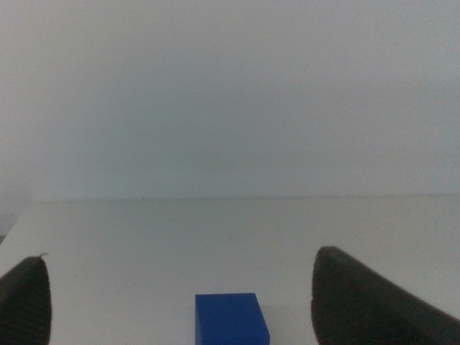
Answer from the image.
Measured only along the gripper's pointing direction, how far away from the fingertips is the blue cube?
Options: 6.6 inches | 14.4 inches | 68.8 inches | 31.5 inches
6.6 inches

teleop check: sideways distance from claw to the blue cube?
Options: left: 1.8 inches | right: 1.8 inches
right: 1.8 inches

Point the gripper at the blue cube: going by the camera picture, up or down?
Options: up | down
down

